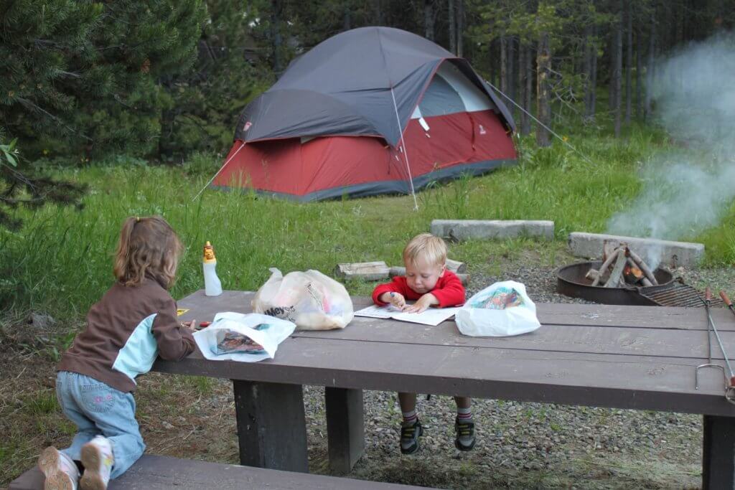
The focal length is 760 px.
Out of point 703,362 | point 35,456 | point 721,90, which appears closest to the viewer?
point 703,362

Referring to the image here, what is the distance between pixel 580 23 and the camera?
579 inches

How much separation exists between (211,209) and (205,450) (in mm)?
4009

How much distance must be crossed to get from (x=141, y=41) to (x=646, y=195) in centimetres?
544

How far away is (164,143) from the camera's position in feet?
38.7

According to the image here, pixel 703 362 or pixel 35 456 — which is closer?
pixel 703 362

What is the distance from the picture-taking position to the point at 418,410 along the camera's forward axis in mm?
3783

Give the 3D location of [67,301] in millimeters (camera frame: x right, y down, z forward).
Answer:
(-1826, 345, 4602)

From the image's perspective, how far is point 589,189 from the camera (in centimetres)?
804

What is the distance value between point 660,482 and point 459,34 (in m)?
17.2

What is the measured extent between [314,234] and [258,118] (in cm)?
305

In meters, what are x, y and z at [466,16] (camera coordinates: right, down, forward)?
(2.75, -6.34, 20.97)

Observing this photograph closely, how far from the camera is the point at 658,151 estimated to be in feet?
34.4

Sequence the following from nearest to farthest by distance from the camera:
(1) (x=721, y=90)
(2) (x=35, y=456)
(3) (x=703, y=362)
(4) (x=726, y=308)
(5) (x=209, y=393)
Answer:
(3) (x=703, y=362), (4) (x=726, y=308), (2) (x=35, y=456), (5) (x=209, y=393), (1) (x=721, y=90)

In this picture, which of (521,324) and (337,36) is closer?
(521,324)

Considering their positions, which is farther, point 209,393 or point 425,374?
point 209,393

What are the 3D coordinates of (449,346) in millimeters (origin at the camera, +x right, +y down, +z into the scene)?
(263, 323, 2418)

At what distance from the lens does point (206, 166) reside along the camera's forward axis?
11078 mm

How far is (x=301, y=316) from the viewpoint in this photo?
8.87ft

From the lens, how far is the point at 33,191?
3916mm

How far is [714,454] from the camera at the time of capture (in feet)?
7.48

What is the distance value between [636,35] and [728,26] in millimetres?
4253

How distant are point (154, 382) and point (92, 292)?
0.93m
